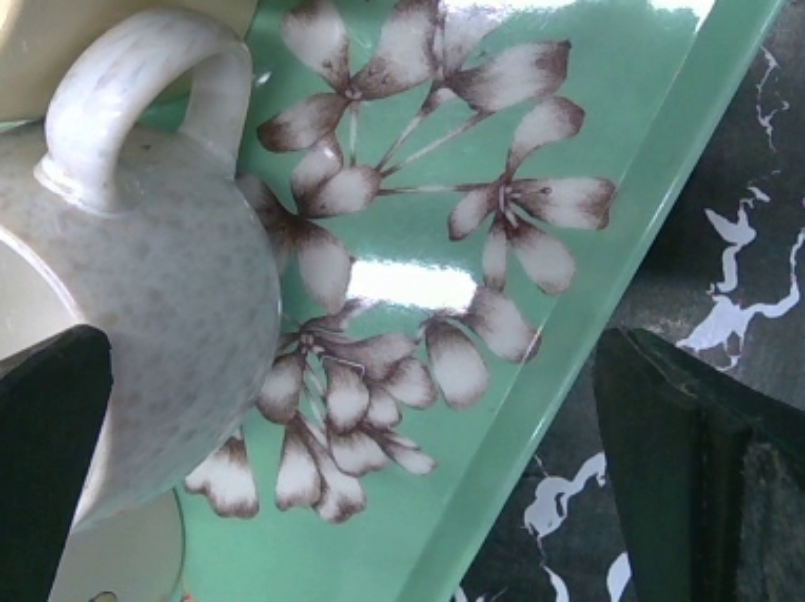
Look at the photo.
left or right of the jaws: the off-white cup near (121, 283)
left
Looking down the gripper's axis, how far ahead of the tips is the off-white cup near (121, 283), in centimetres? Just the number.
1.4
